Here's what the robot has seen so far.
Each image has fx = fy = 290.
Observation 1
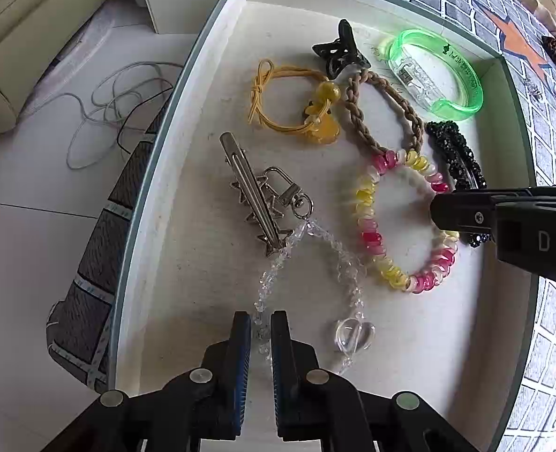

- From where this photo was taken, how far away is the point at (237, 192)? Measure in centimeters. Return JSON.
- {"value_cm": 14.3}
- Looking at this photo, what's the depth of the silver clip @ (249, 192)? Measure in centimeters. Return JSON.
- {"value_cm": 13.6}
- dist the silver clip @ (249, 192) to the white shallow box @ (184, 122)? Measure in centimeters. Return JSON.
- {"value_cm": 4.8}
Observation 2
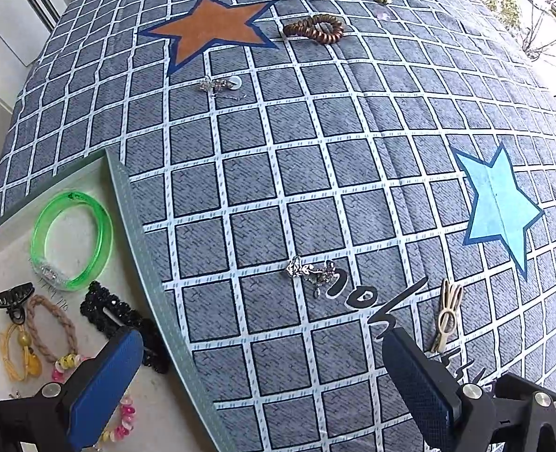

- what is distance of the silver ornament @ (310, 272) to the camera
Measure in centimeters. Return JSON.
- {"value_cm": 19.0}
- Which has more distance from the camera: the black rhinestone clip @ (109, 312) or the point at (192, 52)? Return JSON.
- {"value": "point at (192, 52)"}
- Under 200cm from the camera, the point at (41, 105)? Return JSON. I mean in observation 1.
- {"value": true}
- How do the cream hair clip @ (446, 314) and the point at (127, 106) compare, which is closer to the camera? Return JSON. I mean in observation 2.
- {"value": "cream hair clip @ (446, 314)"}
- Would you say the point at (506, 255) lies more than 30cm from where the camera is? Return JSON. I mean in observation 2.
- {"value": false}
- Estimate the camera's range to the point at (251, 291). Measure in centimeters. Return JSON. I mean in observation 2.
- {"value_cm": 18.8}
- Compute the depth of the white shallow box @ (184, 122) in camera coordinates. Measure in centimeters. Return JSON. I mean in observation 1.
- {"value_cm": 13.2}
